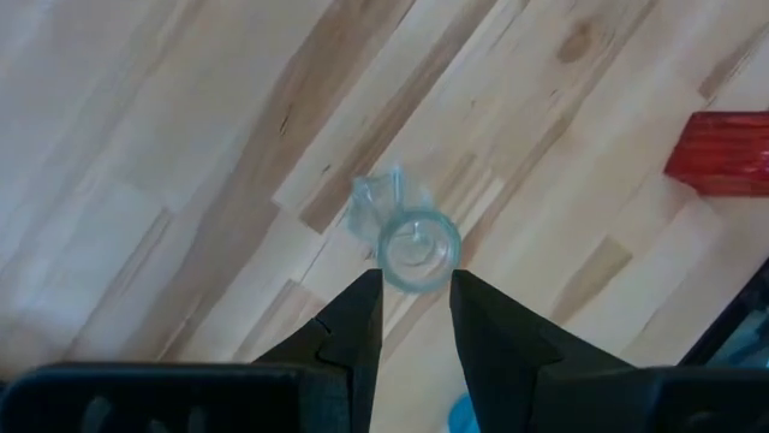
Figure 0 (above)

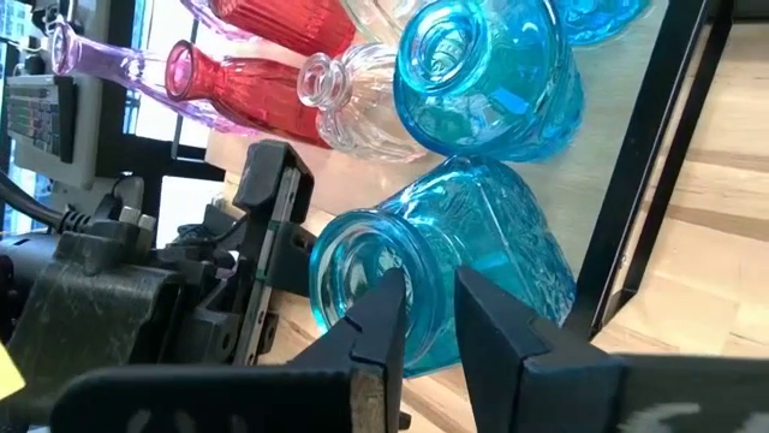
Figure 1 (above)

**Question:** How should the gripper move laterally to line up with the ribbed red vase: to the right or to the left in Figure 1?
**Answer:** Left.

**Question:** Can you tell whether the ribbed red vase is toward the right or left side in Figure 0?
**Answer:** Right.

